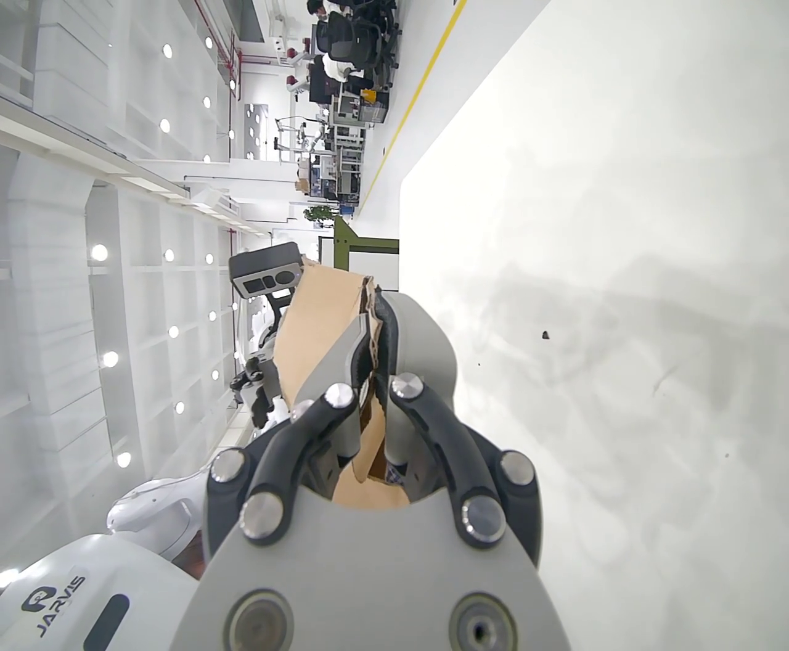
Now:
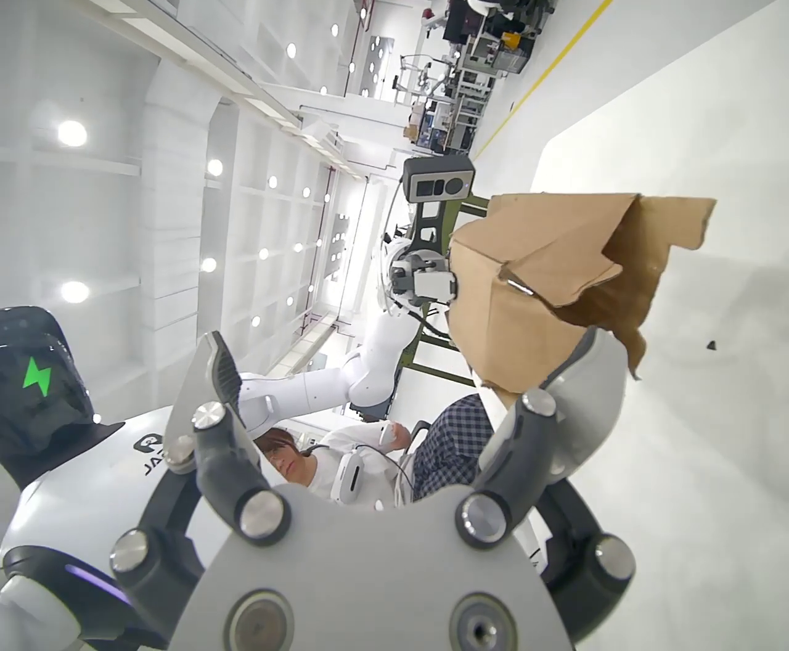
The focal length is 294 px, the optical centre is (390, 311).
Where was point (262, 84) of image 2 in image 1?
[139, 161]
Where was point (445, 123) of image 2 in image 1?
[332, 173]
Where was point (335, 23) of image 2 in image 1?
[205, 96]
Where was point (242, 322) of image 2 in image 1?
[163, 412]
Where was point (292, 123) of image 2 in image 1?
[179, 194]
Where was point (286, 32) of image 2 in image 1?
[157, 109]
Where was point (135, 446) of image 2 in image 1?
[24, 607]
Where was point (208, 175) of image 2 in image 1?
[92, 262]
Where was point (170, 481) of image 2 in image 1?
on the gripper
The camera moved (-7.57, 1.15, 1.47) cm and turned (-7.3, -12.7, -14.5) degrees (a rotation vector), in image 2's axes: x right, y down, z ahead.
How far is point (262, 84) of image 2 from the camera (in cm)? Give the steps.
Same point in image 1: (139, 161)
Lens distortion: too large to triangulate
Depth by eye ≈ 407.8 cm
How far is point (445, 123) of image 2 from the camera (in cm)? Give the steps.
Same point in image 1: (332, 173)
Lens distortion: small
With the camera's turn undone = (332, 173) rotated by (7.3, 12.7, 14.5) degrees = (439, 123)
Disparity in x = 439 − 445 = -6 px, too small to triangulate
Depth by eye ≈ 393.1 cm
